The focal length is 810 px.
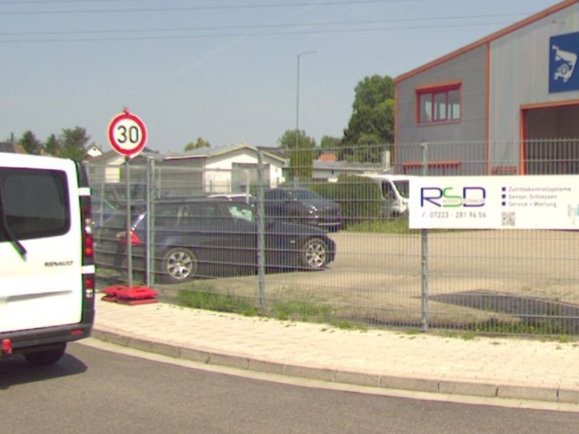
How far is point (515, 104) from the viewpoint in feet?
98.9

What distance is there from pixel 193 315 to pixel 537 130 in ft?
84.1

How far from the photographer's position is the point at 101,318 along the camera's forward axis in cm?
730

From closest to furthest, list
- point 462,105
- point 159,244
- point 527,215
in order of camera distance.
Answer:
point 527,215
point 159,244
point 462,105

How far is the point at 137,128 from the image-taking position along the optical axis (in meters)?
12.2

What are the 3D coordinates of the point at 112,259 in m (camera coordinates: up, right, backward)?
(-0.36, -1.49, -7.37)

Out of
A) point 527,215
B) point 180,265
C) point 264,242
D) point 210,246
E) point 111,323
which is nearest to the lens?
point 111,323

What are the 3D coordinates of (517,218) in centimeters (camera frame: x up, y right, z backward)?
(-2, 239, -822)

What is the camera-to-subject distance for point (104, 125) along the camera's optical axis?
11939mm

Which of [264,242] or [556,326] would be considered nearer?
[556,326]

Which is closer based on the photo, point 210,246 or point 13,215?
point 13,215

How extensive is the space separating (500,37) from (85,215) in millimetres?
25971

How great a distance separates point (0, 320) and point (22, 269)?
413mm

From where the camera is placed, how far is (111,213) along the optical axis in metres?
7.39

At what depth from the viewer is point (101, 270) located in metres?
7.31

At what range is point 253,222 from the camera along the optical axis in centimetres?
1038

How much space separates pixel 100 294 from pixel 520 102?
2542 centimetres

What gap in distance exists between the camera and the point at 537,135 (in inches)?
1308

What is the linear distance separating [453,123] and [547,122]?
167 inches

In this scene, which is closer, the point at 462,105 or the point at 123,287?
the point at 123,287

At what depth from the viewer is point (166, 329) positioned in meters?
9.71

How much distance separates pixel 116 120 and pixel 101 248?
193 inches

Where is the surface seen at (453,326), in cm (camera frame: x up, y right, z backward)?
(-124, 190, -922)
